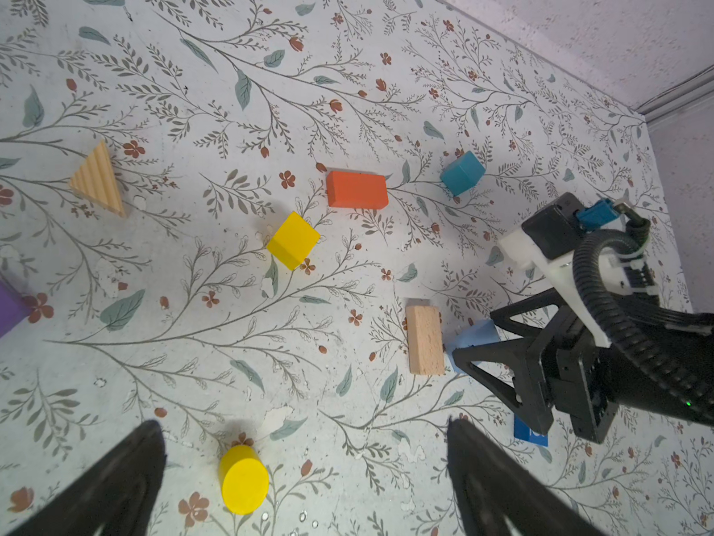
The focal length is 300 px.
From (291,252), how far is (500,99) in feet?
1.353

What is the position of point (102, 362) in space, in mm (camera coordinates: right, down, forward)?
(-172, 60, 180)

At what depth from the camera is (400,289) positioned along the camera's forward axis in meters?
0.315

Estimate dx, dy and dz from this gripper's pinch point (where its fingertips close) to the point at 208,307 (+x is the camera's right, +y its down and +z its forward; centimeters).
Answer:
(-10.0, -2.1, 12.7)

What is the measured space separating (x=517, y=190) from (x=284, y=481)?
428mm

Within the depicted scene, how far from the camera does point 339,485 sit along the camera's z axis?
0.245 metres

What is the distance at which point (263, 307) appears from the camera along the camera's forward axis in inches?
9.54

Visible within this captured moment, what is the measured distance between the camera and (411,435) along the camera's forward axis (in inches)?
11.27

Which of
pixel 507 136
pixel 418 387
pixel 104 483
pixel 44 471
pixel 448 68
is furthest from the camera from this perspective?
pixel 507 136

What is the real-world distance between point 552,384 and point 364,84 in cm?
32.3

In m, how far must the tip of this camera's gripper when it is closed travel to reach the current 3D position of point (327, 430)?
0.173

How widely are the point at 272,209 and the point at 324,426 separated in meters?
0.179

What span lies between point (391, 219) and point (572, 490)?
0.339 m

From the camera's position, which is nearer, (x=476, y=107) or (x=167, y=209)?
(x=167, y=209)

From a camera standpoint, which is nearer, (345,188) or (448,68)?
(345,188)

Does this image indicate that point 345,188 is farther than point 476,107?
No

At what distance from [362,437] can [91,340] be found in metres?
0.219

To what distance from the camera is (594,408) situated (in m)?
0.230

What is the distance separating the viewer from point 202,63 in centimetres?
25.8

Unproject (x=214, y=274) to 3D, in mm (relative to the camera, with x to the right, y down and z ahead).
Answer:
(-115, 5, 228)

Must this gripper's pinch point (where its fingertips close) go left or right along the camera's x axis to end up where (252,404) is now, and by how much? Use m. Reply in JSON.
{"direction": "left", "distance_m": 0.065}

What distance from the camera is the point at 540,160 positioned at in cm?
48.7

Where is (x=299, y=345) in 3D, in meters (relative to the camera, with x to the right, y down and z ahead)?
(-0.051, 0.061, 0.250)

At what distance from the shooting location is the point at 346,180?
29.2cm

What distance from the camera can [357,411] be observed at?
0.869 ft

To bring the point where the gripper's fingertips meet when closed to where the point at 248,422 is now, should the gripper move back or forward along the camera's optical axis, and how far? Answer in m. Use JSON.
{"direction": "forward", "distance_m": 0.126}

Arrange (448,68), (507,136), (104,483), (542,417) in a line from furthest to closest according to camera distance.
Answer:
(507,136), (448,68), (542,417), (104,483)
